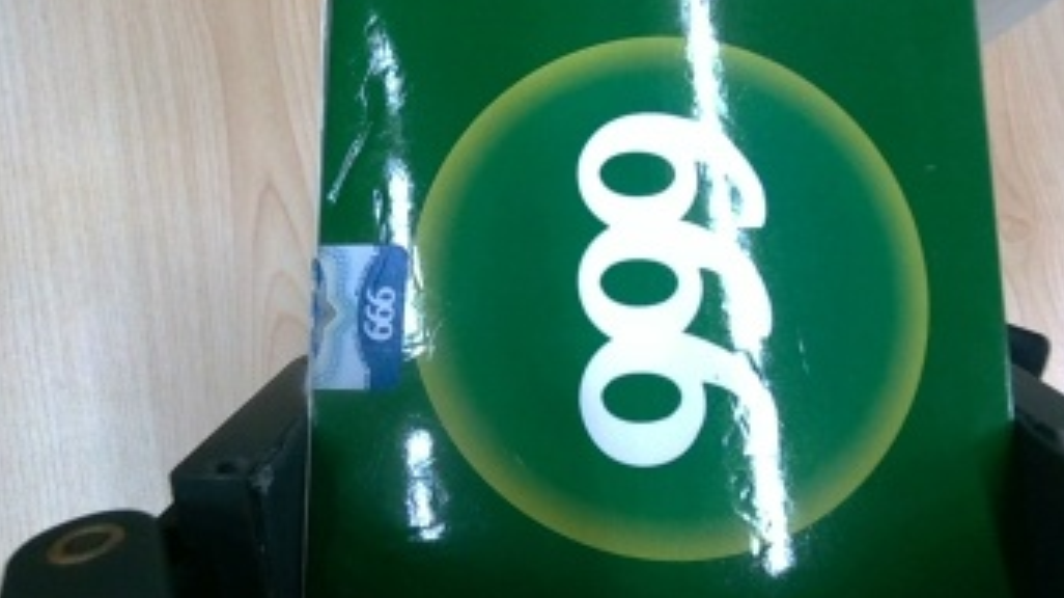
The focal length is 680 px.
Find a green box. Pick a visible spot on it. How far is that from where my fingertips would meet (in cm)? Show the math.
Where the fingertips would meet: pixel (640, 378), depth ≈ 11.2 cm
Green box: pixel (664, 387), depth ≈ 7.5 cm
Ahead = object depth - fingertip depth = 7.5 - 11.2 = -3.7 cm
Right of the fingertips ≈ 0.0 cm
Down from the fingertips ≈ -0.1 cm
Total distance = √(ahead² + right² + down²) = √((-3.7)² + 0.0² + (-0.1)²) = 3.7 cm
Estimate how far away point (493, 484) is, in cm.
7.4
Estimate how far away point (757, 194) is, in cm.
7.7
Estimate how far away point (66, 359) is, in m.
0.219
